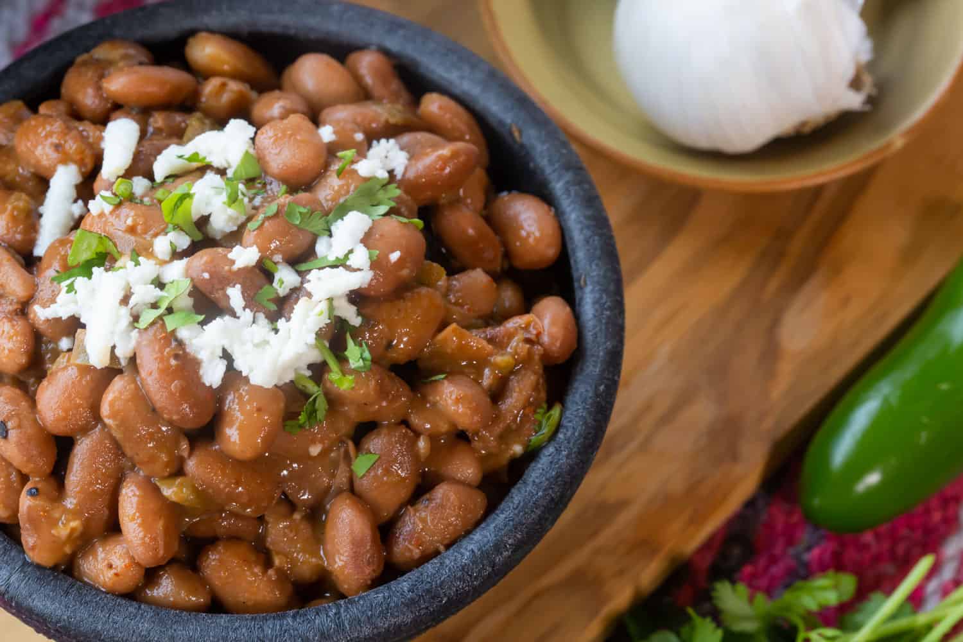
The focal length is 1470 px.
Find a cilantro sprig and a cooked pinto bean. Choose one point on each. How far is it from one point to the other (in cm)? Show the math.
Cilantro sprig: pixel (310, 406), depth ≈ 19.3 cm
Cooked pinto bean: pixel (94, 481), depth ≈ 19.1 cm
Offset in the image plane ≈ 2.9 cm
Depth offset = 19.3 - 19.1 = 0.2 cm
Total distance = √(offset in the image plane² + depth offset²) = √(2.9² + 0.2²) = 2.9 cm
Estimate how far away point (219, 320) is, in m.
0.187
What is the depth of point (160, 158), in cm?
20.0
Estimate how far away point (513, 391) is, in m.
0.205
